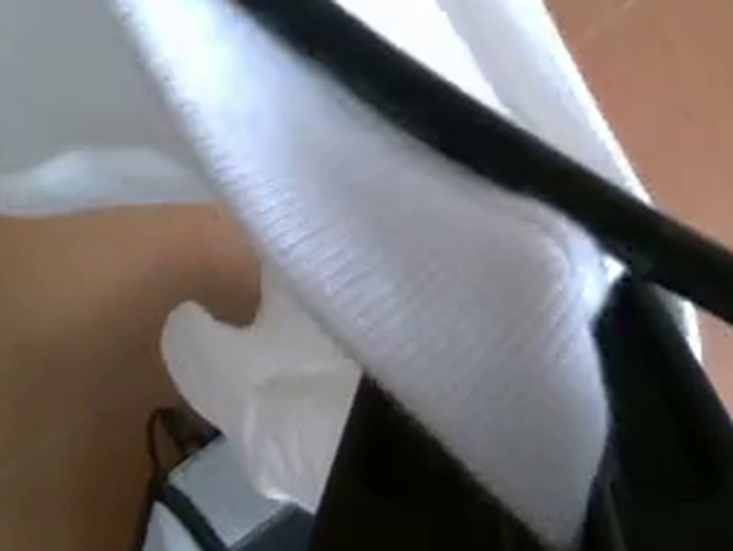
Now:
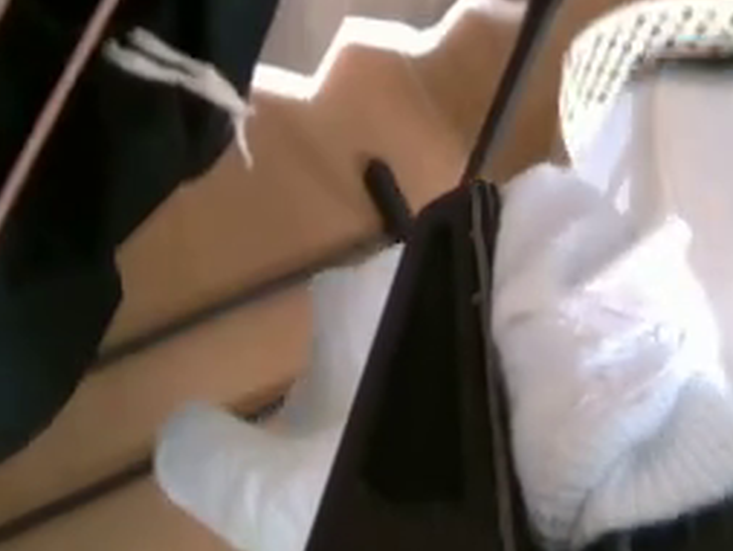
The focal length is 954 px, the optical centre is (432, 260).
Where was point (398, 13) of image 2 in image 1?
out of view
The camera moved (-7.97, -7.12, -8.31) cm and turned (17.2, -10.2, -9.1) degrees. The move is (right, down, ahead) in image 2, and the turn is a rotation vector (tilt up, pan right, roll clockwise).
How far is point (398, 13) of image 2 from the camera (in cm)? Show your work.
Match in image 1: out of view, so can't triangulate
Depth ≈ 151.9 cm
